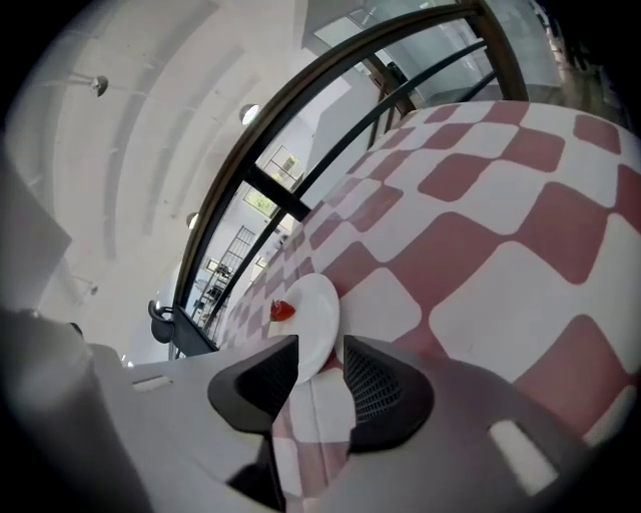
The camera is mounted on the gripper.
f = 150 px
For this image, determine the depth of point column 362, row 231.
20.5 centimetres
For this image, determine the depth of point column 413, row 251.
13.2 centimetres
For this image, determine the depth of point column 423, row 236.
13.0 centimetres
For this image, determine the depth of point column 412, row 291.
11.7 centimetres
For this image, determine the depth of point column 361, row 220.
21.9 centimetres
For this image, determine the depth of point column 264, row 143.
35.2 centimetres
